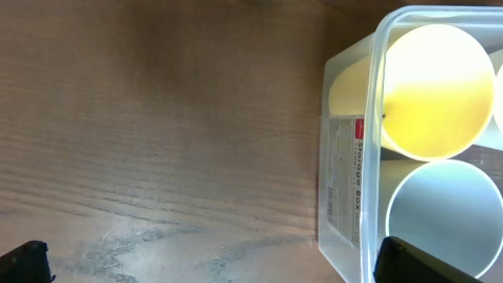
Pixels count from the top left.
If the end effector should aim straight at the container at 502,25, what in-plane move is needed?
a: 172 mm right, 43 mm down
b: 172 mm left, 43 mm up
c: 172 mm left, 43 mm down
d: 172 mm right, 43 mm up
d
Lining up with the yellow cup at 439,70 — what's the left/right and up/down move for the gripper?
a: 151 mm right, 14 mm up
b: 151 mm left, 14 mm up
a
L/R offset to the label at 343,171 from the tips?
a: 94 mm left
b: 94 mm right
b
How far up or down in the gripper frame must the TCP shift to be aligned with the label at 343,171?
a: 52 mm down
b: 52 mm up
a
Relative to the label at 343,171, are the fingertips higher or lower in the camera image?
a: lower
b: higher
a
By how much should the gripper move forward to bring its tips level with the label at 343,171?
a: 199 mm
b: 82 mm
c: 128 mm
c
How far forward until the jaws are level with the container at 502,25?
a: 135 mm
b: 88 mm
a
